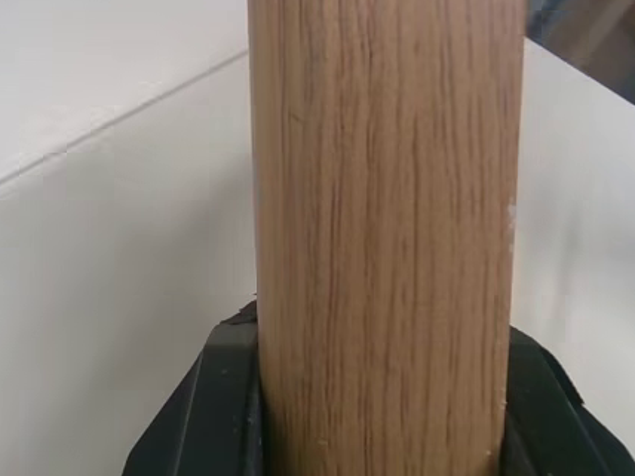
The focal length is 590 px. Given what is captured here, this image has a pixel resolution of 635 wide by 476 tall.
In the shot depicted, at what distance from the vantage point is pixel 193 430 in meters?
0.063

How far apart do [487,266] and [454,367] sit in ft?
0.039

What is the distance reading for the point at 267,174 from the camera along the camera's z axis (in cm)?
6.9

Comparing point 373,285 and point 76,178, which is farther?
point 76,178

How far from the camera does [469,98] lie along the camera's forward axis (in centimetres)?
6.5

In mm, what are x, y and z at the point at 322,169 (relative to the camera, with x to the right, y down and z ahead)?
(1, -7, 65)

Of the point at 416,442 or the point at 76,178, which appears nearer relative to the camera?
the point at 416,442

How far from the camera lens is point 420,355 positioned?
6.4 cm

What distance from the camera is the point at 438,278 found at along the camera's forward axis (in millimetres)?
65

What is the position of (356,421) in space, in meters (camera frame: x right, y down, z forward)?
(0.004, 0.021, 0.064)

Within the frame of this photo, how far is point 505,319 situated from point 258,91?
3.9 cm

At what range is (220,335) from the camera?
0.262ft

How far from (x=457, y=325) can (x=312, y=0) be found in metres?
0.039

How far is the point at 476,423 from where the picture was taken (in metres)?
0.065

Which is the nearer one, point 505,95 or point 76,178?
point 505,95

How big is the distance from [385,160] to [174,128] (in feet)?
0.826

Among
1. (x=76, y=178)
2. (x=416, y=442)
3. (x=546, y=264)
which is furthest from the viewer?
(x=546, y=264)

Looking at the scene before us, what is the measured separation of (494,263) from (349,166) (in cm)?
2.0

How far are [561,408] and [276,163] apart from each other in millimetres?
43

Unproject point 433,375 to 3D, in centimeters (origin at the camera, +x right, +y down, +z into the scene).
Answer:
(1.3, 1.5, 6.4)

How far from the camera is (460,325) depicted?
6.5 centimetres

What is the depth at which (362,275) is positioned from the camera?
0.065 meters

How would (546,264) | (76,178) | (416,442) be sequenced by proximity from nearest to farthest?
(416,442) → (76,178) → (546,264)
